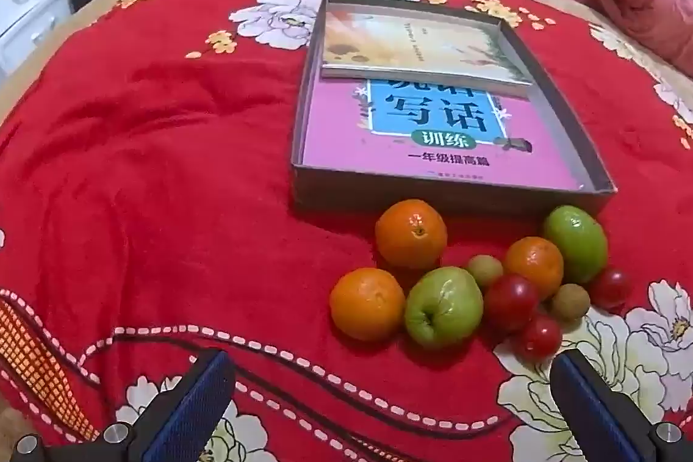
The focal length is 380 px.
Is the green apple at pixel (x=442, y=311)'s width under 6 cm? Yes or no? yes
Tell me the distance from the camera to the red floral velvety blanket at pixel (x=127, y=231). Use cm. Digits only. 19.5
